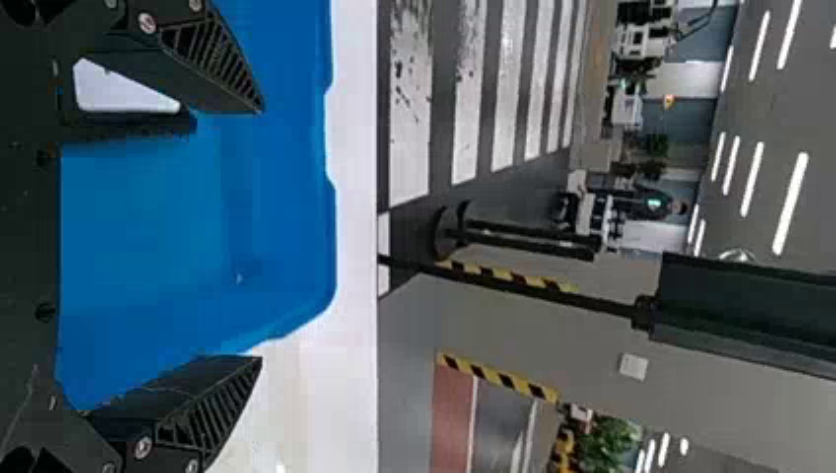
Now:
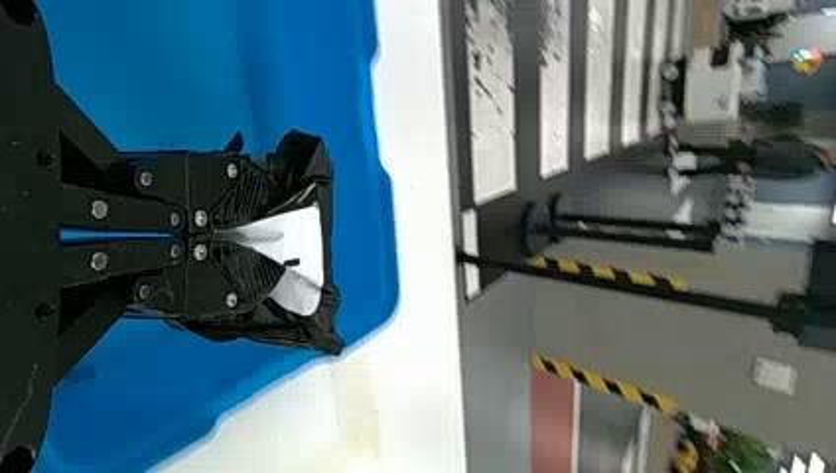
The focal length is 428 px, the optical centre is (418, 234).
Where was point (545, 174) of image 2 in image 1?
[455, 182]
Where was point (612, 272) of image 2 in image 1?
[510, 275]
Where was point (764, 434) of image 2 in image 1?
[626, 419]
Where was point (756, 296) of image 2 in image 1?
[622, 299]
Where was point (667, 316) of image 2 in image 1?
[554, 316]
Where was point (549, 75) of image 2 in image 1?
[463, 91]
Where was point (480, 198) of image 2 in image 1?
[395, 202]
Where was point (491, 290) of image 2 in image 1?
[401, 289]
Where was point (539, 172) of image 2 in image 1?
[450, 180]
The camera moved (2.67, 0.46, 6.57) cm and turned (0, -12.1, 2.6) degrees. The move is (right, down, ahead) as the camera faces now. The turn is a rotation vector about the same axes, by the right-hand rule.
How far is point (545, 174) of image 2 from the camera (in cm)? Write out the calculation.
In image 1: (455, 182)
Lens distortion: small
With the camera's turn undone = (455, 182) rotated by (0, 12.1, -2.6) degrees = (547, 176)
Disparity in x = 547 - 545 = 2 px, too small to triangulate
Depth ~ 254.5 cm
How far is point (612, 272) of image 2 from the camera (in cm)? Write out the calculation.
In image 1: (510, 275)
Lens distortion: small
With the camera's turn undone = (510, 275) rotated by (0, 12.1, -2.6) degrees = (613, 271)
Disparity in x = 613 - 612 = 1 px, too small to triangulate
Depth ~ 224.2 cm
